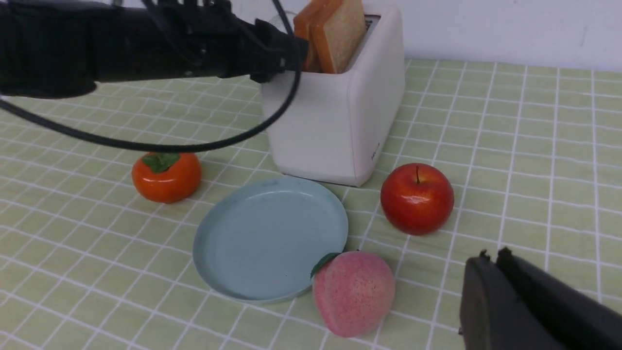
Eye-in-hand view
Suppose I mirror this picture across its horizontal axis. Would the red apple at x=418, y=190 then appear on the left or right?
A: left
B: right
B
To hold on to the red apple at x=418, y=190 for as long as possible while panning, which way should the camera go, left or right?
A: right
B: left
A
